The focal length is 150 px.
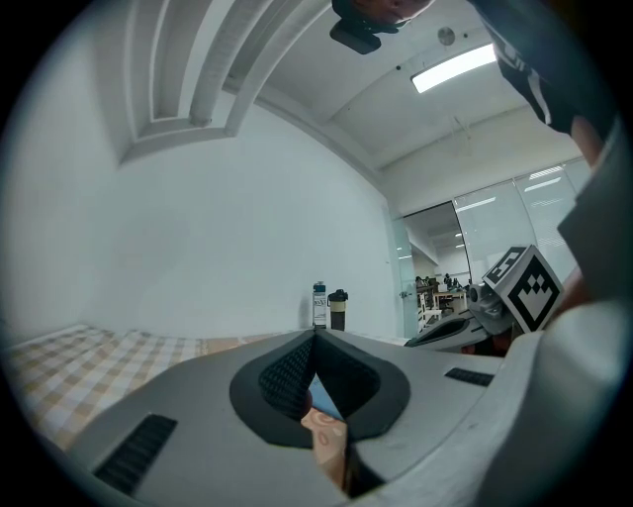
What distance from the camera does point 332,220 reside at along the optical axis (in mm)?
1188

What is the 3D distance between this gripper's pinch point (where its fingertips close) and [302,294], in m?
0.77

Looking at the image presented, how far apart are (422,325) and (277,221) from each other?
13.372 ft

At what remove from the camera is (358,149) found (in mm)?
2372

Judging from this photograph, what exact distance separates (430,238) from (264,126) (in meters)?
4.64

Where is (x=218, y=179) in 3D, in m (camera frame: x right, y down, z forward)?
(-0.515, -0.380, 0.645)

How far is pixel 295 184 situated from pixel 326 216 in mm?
340

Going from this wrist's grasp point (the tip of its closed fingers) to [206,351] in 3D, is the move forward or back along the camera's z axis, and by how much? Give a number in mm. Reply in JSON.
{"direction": "forward", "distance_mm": 261}

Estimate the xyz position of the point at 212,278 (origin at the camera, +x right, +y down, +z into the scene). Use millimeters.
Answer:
(-452, 112, 560)

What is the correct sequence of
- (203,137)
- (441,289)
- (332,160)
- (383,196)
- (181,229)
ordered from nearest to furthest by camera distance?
(181,229)
(203,137)
(332,160)
(383,196)
(441,289)

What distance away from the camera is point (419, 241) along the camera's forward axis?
12.780 feet

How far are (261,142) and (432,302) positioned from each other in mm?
5522

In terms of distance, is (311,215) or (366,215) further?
(366,215)

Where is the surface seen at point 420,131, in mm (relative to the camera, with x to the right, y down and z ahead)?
(1817, -2140, 1866)

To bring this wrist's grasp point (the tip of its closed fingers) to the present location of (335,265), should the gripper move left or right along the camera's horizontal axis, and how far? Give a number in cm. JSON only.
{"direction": "right", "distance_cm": 13.0}

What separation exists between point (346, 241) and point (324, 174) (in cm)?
63.6

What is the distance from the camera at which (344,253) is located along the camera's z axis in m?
1.20

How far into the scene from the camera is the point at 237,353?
6.2cm

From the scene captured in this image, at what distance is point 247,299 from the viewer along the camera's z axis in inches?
25.28

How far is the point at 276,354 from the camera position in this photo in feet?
0.21

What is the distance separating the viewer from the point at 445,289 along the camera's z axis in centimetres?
375.4

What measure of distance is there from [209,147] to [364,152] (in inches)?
109.57

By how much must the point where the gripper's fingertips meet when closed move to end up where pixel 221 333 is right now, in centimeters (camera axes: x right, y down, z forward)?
(-41.8, 28.9, 41.6)

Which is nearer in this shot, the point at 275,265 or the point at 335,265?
the point at 275,265

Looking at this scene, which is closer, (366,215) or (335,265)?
(335,265)

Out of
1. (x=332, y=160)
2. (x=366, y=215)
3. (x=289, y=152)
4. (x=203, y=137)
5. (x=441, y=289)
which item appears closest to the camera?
(x=203, y=137)

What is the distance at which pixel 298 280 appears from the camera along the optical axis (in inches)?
33.54
